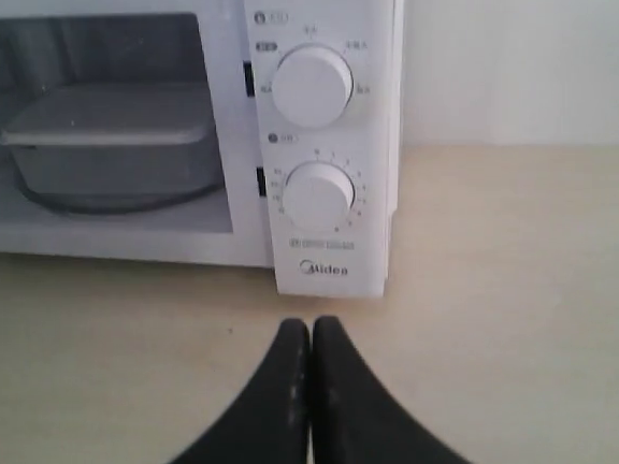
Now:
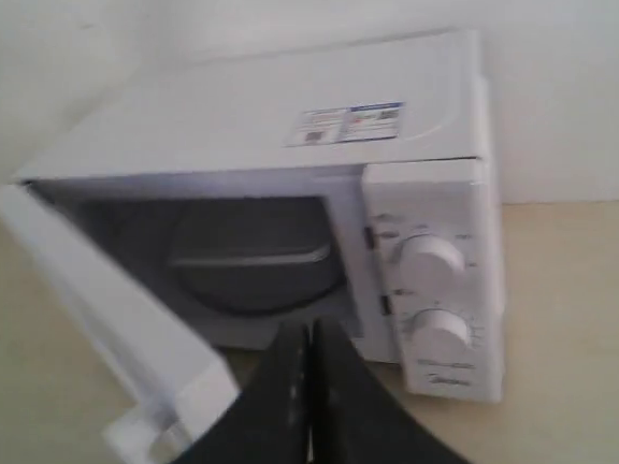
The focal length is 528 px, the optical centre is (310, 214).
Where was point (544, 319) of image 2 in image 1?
[436, 240]
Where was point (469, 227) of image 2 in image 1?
[364, 32]
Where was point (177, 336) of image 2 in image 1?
out of view
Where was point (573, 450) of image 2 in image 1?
[460, 351]
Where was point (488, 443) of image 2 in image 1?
[366, 345]
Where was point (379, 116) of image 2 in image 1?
out of view
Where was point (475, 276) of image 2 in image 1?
[367, 108]
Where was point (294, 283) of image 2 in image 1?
[161, 175]
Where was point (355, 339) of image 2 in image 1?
[225, 236]
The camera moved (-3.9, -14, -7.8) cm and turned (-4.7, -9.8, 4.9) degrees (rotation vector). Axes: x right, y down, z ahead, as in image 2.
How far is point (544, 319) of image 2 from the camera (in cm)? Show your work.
Match in image 1: (436, 240)
Lens distortion: small
With the camera's turn undone = (436, 240) rotated by (4.7, 9.8, -4.9) degrees = (537, 181)
Disparity in y = 181 − 319 = -138 px
Pixels from centre = 181 − 214 = -33 px
Depth = (focal length × move down − pixels from centre × move ahead) ÷ disparity = (528 × (-14) − (-33) × (-7.8)) ÷ (-138) = (-7392 − 257.4) ÷ (-138) = -7649.4 ÷ (-138) = 55.4 cm
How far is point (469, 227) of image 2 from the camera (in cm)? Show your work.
Match in image 1: (364, 32)
Lens distortion: small
With the camera's turn undone = (364, 32) rotated by (4.7, 9.8, -4.9) degrees = (442, -33)
Disparity in y = -33 − 227 = -260 px
Pixels from centre = -33 − 214 = -247 px
Depth = (focal length × move down − pixels from centre × move ahead) ÷ disparity = (528 × (-14) − (-247) × (-7.8)) ÷ (-260) = (-7392 − 1926.6) ÷ (-260) = -9318.6 ÷ (-260) = 35.8 cm
